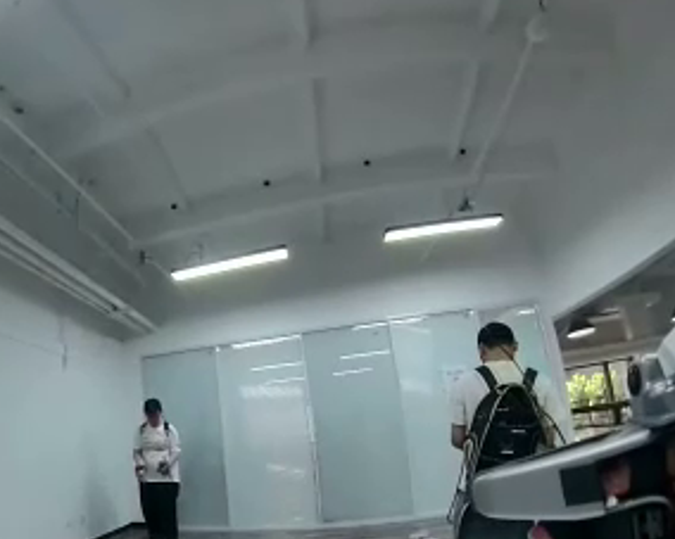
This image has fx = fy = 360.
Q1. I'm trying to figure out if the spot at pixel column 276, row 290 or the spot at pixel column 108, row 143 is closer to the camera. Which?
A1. the spot at pixel column 108, row 143

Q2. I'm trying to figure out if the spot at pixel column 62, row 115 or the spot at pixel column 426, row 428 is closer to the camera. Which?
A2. the spot at pixel column 62, row 115

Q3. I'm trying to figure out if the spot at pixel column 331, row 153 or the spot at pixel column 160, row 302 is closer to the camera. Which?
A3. the spot at pixel column 331, row 153

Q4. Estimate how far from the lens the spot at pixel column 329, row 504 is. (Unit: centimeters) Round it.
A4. ~369cm

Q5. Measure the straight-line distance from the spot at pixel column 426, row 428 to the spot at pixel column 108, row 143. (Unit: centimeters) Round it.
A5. ~451cm

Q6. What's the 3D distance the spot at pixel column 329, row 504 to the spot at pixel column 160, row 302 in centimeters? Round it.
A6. ~348cm

